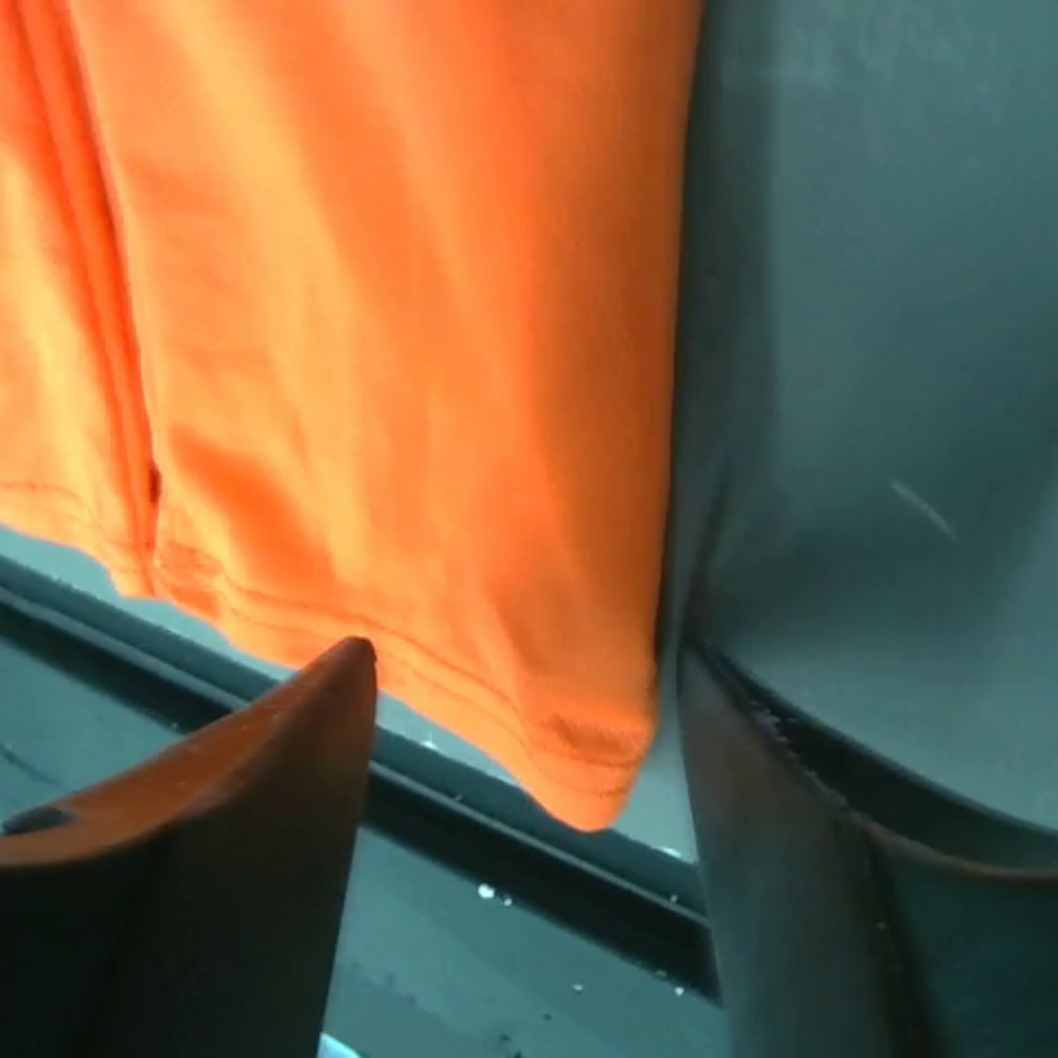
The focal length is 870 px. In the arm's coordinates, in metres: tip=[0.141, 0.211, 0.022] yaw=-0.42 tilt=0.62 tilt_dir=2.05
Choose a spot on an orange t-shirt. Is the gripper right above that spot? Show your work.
Orange t-shirt: pixel (270, 303)
Where the gripper would land: (524, 653)
Offset right in the picture ≈ -0.057 m
Offset up in the picture ≈ 0.051 m
Picture right, in the arm's axes = (cos(yaw), sin(yaw)) = (cos(-0.42), sin(-0.42)) = (0.913, -0.408)
Picture up, in the arm's axes = (-sin(yaw), cos(yaw)) = (0.408, 0.913)
Move = offset right × picture right + offset up × picture up = -0.057 × (0.913, -0.408) + 0.051 × (0.408, 0.913) = (-0.031, 0.070) m
Target = tip + move = (0.141, 0.211) + (-0.031, 0.070) = (0.110, 0.281) m
Length of the move = √((-0.031)² + 0.070²) = 0.077 m
Lined up (within 0.02 m)? 0.077 ≥ 0.02, so no
